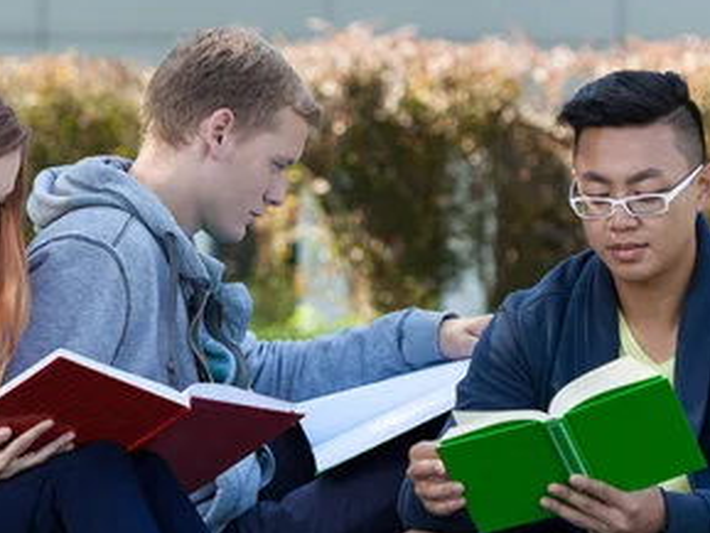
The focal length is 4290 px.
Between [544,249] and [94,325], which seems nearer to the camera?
[94,325]

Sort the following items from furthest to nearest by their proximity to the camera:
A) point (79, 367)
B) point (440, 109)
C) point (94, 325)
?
point (440, 109) → point (94, 325) → point (79, 367)

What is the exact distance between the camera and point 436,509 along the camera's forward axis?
8.24 meters

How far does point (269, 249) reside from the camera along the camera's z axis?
24.2m

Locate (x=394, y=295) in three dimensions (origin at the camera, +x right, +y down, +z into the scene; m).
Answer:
(0.22, 0.17, 24.30)

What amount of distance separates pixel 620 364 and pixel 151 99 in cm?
188

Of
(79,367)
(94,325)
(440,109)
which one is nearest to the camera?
(79,367)

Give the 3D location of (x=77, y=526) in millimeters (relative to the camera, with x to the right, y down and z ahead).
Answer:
(-490, 459, 7548)

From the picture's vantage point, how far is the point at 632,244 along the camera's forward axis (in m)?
8.42

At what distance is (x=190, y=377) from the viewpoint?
29.2 feet

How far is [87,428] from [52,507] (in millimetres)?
153

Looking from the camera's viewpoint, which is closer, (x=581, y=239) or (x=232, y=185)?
(x=232, y=185)

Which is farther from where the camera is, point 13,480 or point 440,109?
point 440,109

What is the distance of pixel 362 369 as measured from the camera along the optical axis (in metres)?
10.1

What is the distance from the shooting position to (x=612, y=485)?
773cm

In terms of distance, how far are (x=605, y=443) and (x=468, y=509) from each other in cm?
50

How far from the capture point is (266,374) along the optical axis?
32.9 ft

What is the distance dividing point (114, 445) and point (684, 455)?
102 centimetres

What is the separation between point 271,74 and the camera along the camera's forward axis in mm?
9118

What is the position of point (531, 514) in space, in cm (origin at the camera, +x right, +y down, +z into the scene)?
(32, 45, 782)

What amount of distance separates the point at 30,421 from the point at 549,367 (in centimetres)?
163

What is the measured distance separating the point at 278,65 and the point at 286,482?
3.51ft

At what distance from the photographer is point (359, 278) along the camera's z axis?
951 inches
